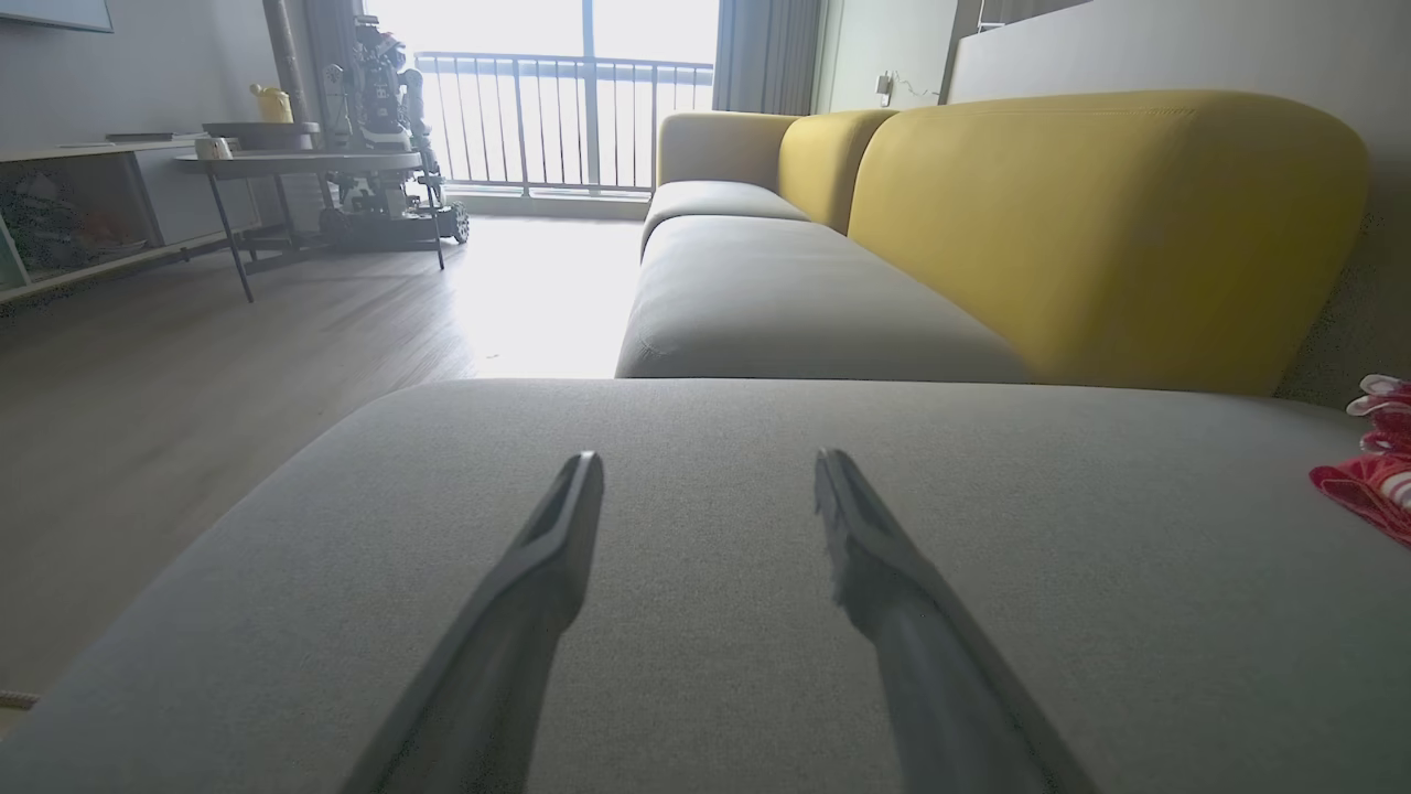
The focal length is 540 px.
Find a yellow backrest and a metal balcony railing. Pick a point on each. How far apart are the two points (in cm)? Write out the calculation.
Yellow backrest: pixel (1129, 222), depth ≈ 60.8 cm
Metal balcony railing: pixel (546, 119), depth ≈ 289.7 cm
Gap across the image ≈ 181.4 cm
Depth gap = 289.7 − 60.8 = 228.9 cm
Total distance = √(gap across the image² + depth gap²) = √(181.4² + 228.9²) = 292.1 cm
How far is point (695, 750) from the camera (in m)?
0.210
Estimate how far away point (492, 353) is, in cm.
138.5
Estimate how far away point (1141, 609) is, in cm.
26.9
